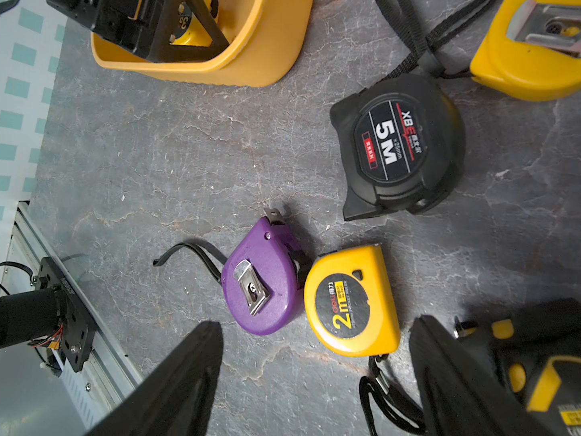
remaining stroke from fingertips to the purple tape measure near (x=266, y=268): 8.6 cm
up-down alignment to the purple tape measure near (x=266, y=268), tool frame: Down 4.6 cm
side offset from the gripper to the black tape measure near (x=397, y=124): Right 4.2 cm
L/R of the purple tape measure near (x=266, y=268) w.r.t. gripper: Left
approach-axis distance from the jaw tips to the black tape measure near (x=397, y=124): 7.7 cm
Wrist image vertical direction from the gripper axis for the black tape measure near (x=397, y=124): Up
